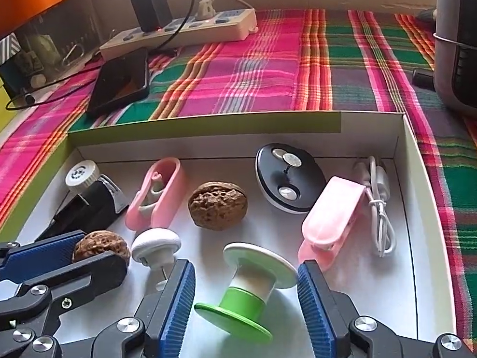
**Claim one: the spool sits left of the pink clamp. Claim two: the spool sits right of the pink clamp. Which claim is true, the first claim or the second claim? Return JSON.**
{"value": "the first claim"}

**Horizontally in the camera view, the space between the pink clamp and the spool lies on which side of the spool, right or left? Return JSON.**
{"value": "right"}

